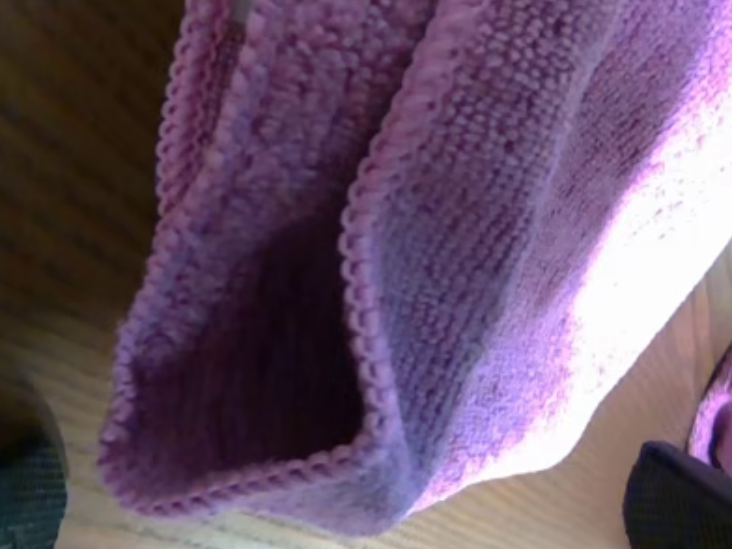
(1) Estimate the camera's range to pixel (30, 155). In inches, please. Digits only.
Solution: 3.1
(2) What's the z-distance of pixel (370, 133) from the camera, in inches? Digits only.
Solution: 2.7
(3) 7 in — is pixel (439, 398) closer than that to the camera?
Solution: Yes
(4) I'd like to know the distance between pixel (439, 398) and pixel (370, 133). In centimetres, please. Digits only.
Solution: 3.5
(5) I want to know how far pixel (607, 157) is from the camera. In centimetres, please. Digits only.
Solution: 10.3
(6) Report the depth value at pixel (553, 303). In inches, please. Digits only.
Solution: 4.6
